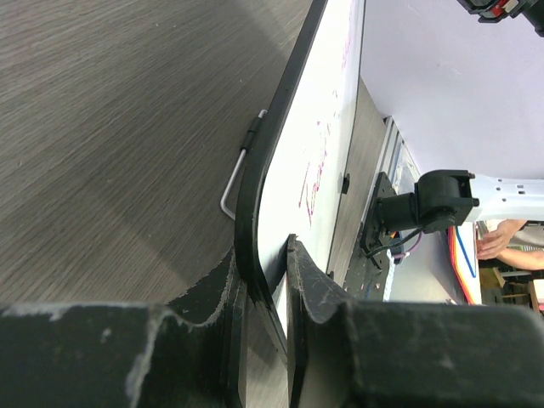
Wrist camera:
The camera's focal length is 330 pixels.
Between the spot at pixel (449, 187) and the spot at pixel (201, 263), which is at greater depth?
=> The spot at pixel (449, 187).
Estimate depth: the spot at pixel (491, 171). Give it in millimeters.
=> ~785mm.
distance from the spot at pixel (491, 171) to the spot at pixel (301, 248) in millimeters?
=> ~836mm.
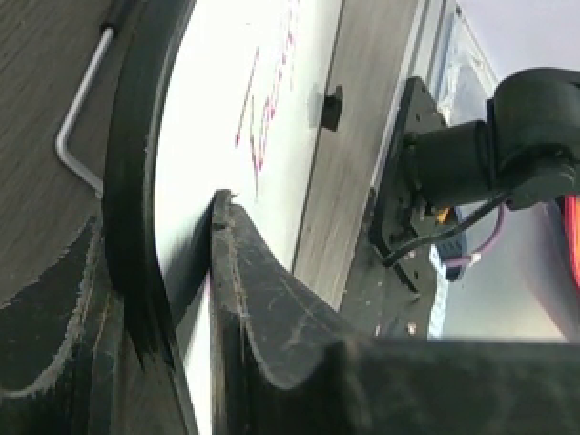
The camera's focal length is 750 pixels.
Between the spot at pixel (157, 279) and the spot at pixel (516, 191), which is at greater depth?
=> The spot at pixel (516, 191).
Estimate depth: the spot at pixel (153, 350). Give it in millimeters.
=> ~118mm.
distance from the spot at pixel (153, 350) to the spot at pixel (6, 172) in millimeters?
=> ~201mm.
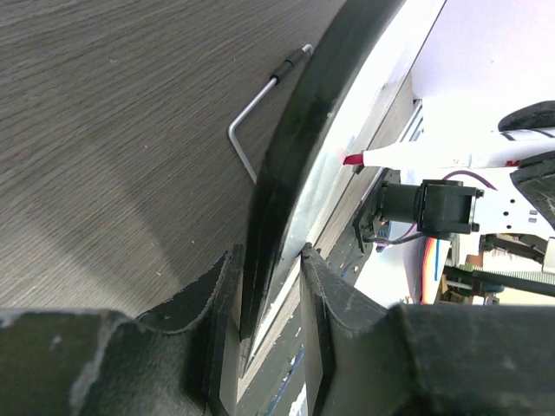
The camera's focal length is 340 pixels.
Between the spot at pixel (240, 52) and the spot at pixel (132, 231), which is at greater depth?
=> The spot at pixel (240, 52).
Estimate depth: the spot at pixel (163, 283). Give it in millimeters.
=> ~236mm.
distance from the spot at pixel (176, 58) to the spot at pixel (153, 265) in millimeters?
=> ~138mm.
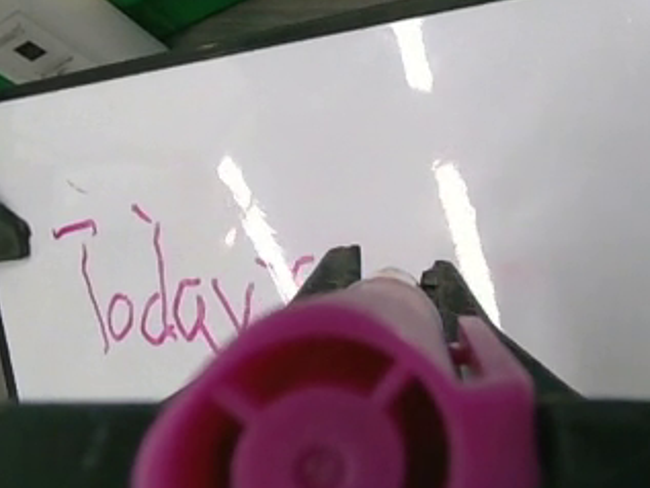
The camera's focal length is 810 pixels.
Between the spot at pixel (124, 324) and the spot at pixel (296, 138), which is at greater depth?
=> The spot at pixel (124, 324).
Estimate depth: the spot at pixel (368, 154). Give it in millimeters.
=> ~236mm.
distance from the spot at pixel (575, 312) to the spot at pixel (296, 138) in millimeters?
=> ~100mm.
